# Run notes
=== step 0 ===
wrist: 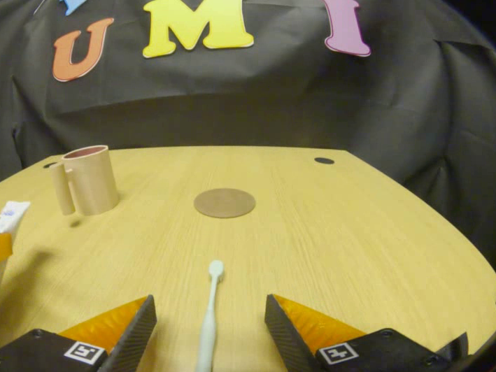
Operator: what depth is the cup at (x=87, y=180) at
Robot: Estimated at 24.0 cm.
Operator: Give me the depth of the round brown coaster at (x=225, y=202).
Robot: It's about 31.9 cm away.
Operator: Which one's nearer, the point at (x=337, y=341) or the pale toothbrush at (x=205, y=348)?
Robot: The point at (x=337, y=341) is nearer the lens.
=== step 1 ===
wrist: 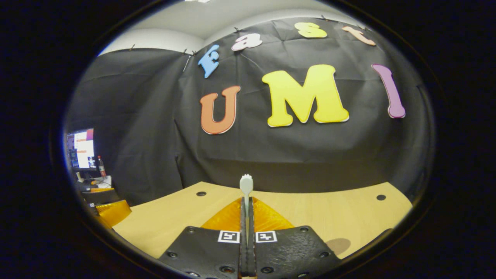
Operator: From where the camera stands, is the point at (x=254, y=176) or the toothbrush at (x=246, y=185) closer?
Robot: Closer: the toothbrush at (x=246, y=185)
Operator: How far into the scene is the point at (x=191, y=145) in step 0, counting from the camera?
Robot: Estimated at 68.3 cm.
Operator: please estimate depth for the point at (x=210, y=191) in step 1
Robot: Estimated at 59.8 cm.
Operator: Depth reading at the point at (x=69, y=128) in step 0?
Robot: 61.5 cm.
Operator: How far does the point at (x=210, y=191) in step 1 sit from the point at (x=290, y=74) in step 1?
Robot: My estimate is 80.5 cm.
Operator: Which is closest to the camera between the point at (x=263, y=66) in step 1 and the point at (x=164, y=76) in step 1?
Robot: The point at (x=263, y=66) in step 1 is closer.
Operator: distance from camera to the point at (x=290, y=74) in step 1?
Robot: 51.2 cm.
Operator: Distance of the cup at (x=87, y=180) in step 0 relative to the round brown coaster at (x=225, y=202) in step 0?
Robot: They're about 19.6 cm apart.
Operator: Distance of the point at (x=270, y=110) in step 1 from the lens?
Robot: 56.6 cm, roughly.
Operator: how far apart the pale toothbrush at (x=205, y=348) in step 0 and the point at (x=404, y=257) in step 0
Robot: approx 24.1 cm
